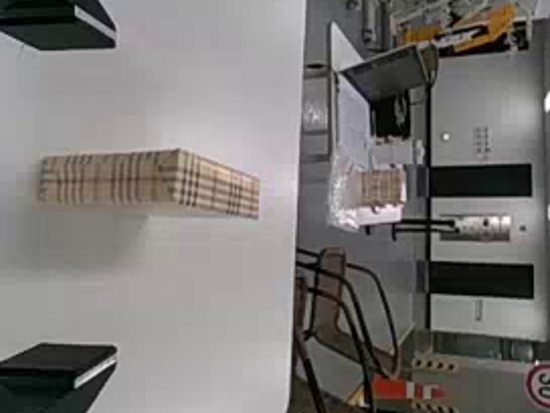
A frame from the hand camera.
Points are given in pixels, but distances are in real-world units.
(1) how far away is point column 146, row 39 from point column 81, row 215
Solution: About 0.157 metres, straight-line.
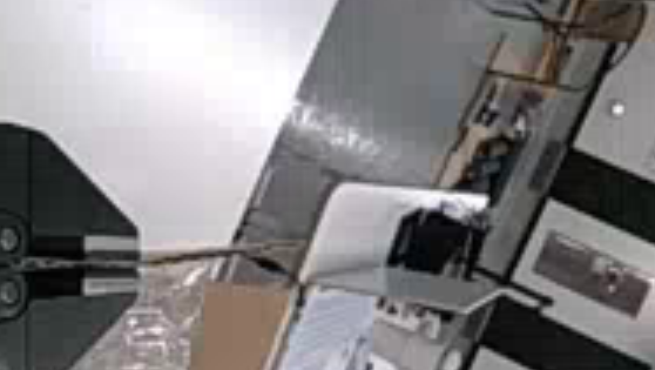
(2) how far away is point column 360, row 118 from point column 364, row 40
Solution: About 0.360 metres, straight-line.
